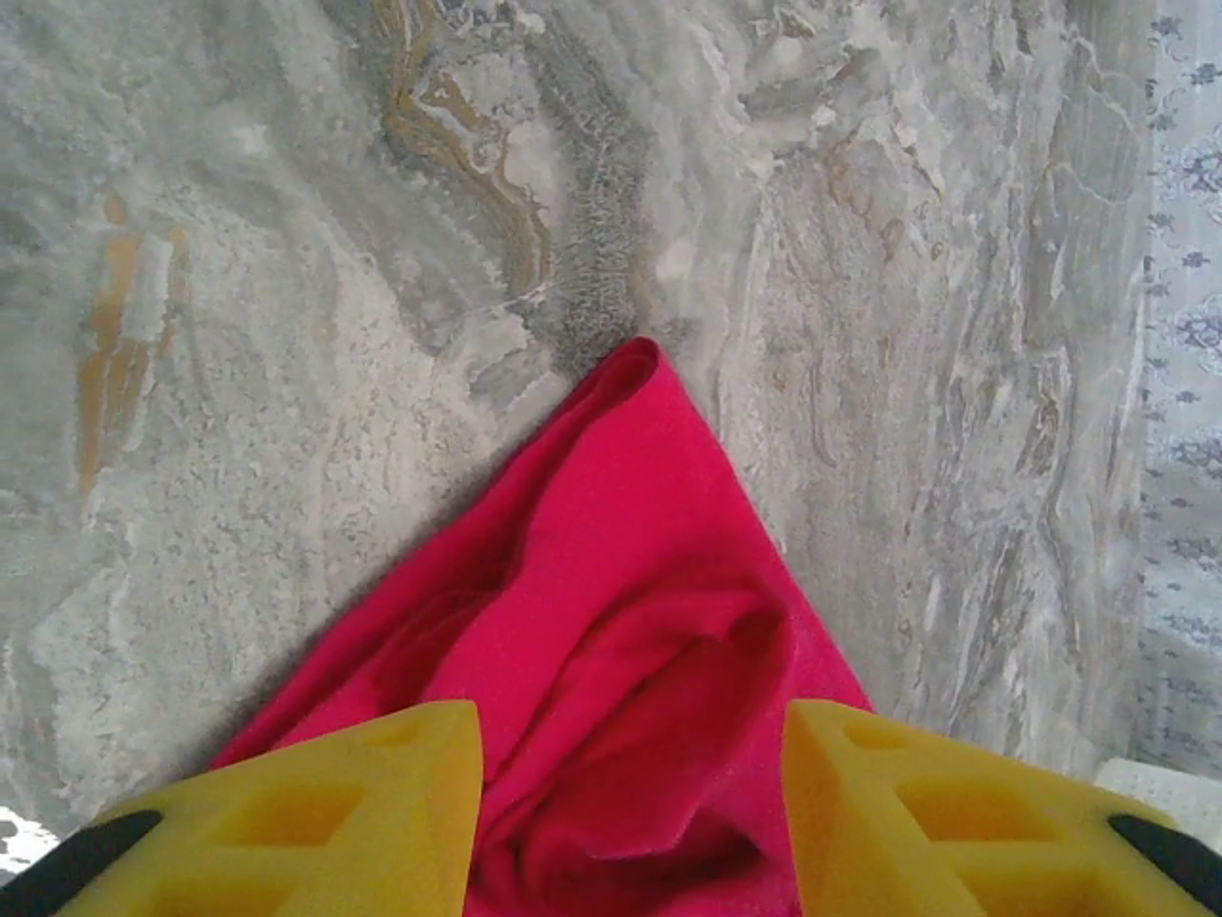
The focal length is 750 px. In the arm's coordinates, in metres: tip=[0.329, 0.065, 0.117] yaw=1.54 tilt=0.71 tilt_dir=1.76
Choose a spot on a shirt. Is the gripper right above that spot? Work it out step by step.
Shirt: at (650, 537)
Going straight down, the gripper lands at: (335, 508)
Gap right in the image ≈ 0.084 m
Gap up in the image ≈ -0.025 m
Image right, in the arm's axes = (cos(yaw), sin(yaw)) = (cos(1.54), sin(1.54)) = (0.031, 1.000)
Image up, in the arm's axes = (-sin(yaw), cos(yaw)) = (-1.000, 0.031)
Move = gap right · image right + gap up · image up = 0.084 · (0.031, 1.000) + (-0.025) · (-1.000, 0.031) = (0.028, 0.083) m
New position = tip + move = (0.329, 0.065) + (0.028, 0.083) = (0.357, 0.148) m
Length of the move = √(0.028² + 0.083²) = 0.088 m
Lined up (within 0.02 m)? 0.088 ≥ 0.02, so no
